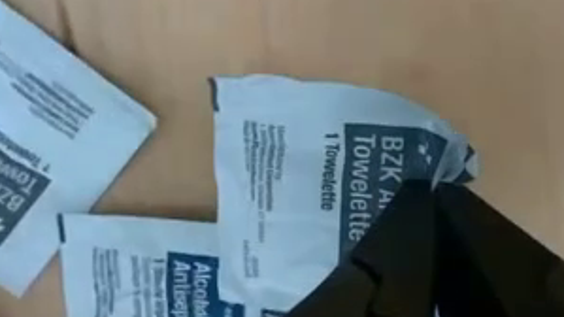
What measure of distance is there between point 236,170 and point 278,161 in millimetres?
10

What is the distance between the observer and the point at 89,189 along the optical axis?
5.66 inches

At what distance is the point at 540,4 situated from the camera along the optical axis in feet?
0.432

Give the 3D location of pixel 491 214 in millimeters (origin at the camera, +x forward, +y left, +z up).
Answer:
(88, -31, -8)

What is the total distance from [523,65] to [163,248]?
9.3cm

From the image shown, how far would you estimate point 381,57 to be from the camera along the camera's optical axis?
136 mm

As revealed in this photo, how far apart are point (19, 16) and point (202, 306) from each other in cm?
7.6

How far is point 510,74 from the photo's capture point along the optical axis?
0.447ft

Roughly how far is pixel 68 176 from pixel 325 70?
0.203 feet

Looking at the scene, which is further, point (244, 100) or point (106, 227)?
point (106, 227)

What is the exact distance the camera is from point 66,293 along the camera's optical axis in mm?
148

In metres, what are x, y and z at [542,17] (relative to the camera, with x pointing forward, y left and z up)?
(0.132, -0.060, 0.032)

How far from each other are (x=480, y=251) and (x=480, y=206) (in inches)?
0.74

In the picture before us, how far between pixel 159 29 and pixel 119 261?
0.053m

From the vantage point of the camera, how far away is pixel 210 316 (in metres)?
0.149

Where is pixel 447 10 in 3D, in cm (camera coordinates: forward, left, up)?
(13.3, -3.8, 3.4)

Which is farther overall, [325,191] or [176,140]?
[176,140]

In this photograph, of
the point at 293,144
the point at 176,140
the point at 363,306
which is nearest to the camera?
the point at 363,306

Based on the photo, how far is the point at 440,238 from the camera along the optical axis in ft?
0.272

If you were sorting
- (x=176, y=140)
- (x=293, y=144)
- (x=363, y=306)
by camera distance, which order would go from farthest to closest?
1. (x=176, y=140)
2. (x=293, y=144)
3. (x=363, y=306)

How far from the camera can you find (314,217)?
123mm

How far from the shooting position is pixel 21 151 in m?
0.143

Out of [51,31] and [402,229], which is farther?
[51,31]
